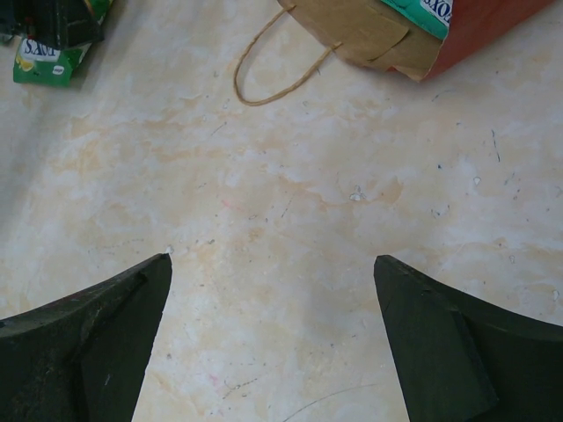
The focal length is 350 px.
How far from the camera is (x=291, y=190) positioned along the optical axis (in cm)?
28.3

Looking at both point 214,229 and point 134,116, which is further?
point 134,116

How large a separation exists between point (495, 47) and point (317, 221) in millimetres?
185

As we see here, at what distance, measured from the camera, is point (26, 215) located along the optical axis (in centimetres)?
38.7

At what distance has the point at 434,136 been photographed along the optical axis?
25.4 cm

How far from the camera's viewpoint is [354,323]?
0.24 m

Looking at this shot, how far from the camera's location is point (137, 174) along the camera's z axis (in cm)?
34.3

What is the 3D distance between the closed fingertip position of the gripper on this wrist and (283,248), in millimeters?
125

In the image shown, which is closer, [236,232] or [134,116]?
[236,232]

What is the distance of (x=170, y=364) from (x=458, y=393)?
257 mm

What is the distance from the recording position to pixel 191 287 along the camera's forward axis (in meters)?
0.29

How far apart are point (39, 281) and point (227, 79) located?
286 millimetres

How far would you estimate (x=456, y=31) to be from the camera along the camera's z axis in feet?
0.63

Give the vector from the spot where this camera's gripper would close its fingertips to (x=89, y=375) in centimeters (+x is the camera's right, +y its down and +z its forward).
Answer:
(-4.4, 2.0, -6.5)

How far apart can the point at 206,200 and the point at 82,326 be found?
0.23 meters

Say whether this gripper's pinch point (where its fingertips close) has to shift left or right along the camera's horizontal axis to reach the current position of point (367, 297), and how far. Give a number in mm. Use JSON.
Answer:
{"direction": "right", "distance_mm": 65}

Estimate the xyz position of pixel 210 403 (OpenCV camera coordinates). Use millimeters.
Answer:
(-55, 148, 265)

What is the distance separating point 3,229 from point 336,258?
1.279ft

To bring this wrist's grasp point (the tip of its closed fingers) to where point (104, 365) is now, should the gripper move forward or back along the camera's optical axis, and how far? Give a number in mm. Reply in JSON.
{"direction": "back", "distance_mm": 58}

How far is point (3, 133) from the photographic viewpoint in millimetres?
438

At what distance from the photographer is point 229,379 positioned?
0.27m

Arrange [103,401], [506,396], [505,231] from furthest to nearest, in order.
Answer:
1. [505,231]
2. [103,401]
3. [506,396]

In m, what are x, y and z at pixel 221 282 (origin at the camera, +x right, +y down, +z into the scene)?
(-0.050, 0.057, 0.286)

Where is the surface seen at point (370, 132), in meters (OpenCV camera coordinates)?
(0.070, -0.064, 0.271)

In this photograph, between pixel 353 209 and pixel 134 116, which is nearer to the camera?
pixel 353 209

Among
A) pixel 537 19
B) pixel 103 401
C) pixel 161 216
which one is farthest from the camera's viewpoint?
pixel 161 216

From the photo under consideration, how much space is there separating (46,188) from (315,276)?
12.87 inches
